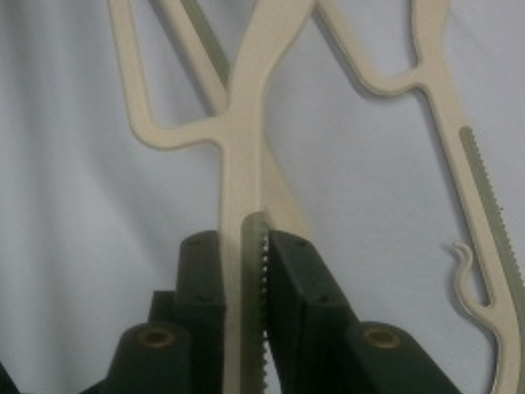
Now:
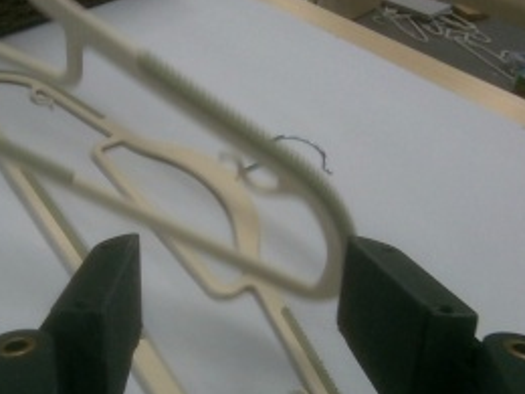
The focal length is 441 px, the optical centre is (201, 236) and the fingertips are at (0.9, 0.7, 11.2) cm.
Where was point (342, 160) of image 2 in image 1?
out of view
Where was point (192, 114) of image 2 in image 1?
out of view
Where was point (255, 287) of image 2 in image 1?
[427, 89]
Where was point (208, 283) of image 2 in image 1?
[361, 73]
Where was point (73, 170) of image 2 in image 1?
out of view
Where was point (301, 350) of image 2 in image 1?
[476, 192]
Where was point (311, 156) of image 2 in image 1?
out of view
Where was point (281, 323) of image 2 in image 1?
[456, 150]
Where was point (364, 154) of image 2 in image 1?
out of view
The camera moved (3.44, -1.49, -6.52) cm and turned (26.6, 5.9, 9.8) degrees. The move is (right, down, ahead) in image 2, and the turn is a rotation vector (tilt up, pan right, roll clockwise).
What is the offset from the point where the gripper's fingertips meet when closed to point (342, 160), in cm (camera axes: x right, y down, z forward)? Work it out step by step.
Match in image 1: out of view, so can't triangulate
Depth: about 33.6 cm
Right of the camera = (x - centre x) * depth / focal length = (342 - 201) * 33.6 / 441 = 10.7 cm
Down from the camera = (y - centre y) * depth / focal length = (160 - 236) * 33.6 / 441 = -5.8 cm
From the fingertips = (right, down, depth) - fingertips = (10.7, -5.8, 33.6) - (0.9, 0.7, 11.2) = (9.8, -6.5, 22.4) cm
If I closed now, would that point be between the fingertips? no
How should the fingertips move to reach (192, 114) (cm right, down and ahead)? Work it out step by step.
Match in image 1: out of view, so can't triangulate
Depth: about 34.1 cm
Right of the camera = (x - centre x) * depth / focal length = (192 - 201) * 34.1 / 441 = -0.7 cm
Down from the camera = (y - centre y) * depth / focal length = (114 - 236) * 34.1 / 441 = -9.4 cm
From the fingertips = (right, down, depth) - fingertips = (-0.7, -9.4, 34.1) - (0.9, 0.7, 11.2) = (-1.6, -10.1, 22.9) cm
If I closed now, would that point be between the fingertips? no
